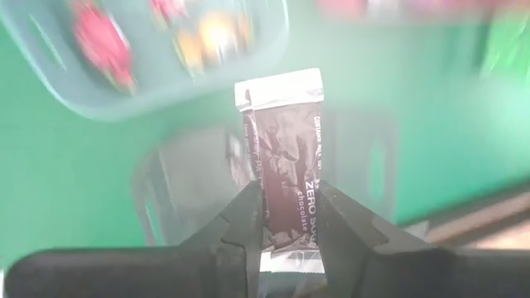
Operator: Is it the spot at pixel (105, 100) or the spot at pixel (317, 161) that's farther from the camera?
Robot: I think the spot at pixel (105, 100).
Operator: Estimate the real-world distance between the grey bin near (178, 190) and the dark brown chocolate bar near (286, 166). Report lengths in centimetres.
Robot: Close to 19.2 centimetres.
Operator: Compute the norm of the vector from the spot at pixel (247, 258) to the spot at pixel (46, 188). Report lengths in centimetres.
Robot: It comes to 25.1 centimetres.
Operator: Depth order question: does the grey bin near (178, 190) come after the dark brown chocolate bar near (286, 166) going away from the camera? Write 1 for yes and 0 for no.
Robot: 1
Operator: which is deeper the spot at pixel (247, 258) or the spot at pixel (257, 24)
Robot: It's the spot at pixel (257, 24).
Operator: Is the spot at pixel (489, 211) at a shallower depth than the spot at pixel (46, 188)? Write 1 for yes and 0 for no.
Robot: 0
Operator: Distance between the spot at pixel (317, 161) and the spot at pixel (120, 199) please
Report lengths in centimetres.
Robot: Around 22.3 centimetres, point to point.
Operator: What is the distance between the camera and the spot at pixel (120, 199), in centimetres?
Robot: I'd estimate 24.9 centimetres.
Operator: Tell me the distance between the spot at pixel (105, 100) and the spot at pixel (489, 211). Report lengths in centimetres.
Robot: Approximately 46.5 centimetres.
